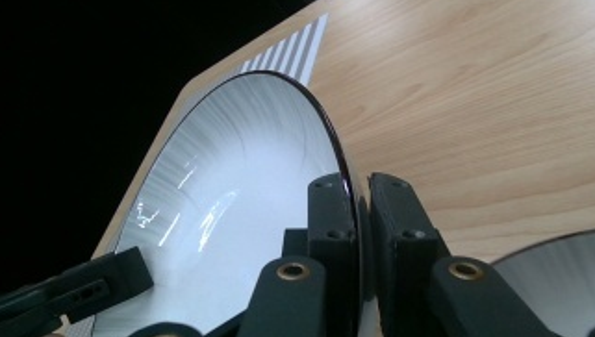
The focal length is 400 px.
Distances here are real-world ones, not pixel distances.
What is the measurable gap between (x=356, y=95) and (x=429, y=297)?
28.6 centimetres

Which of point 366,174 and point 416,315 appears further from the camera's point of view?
point 366,174

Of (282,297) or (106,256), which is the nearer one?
(282,297)

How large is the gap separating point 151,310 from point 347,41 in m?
0.311

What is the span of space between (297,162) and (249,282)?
5.6cm

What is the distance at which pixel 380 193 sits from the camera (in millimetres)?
93

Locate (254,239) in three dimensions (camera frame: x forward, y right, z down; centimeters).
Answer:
(17.9, -1.9, 3.2)

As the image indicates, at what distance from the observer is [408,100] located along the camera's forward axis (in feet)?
0.956

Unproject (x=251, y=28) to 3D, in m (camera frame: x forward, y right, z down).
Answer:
(1.423, -0.158, -0.484)

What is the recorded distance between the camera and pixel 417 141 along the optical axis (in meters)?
0.262

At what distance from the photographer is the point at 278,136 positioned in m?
0.173

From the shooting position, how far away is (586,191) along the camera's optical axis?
0.172 m

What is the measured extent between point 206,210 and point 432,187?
12.8cm

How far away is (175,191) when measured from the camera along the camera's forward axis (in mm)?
210

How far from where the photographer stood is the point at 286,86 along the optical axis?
0.157 metres

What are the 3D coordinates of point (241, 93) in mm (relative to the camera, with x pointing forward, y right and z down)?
(180, -24, -33)

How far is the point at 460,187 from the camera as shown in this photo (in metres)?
0.218

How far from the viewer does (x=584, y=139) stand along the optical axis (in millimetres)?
186

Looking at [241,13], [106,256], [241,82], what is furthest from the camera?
[241,13]

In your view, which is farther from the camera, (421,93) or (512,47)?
(421,93)

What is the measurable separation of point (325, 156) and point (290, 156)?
2.5 cm

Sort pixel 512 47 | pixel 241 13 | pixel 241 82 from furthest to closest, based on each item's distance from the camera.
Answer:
pixel 241 13, pixel 512 47, pixel 241 82

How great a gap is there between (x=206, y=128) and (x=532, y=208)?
0.160 meters
